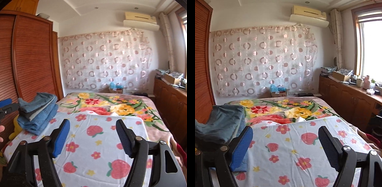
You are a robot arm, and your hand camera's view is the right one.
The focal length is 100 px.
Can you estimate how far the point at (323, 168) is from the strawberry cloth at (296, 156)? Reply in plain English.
It's about 110 millimeters.
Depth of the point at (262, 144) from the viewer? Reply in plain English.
369 millimeters or so.
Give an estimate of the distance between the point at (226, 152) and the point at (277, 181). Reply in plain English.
About 266 millimeters apart.
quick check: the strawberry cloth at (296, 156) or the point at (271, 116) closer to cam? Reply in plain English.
The strawberry cloth at (296, 156), by the look of it.
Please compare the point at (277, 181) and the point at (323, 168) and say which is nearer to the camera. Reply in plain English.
It's the point at (277, 181).
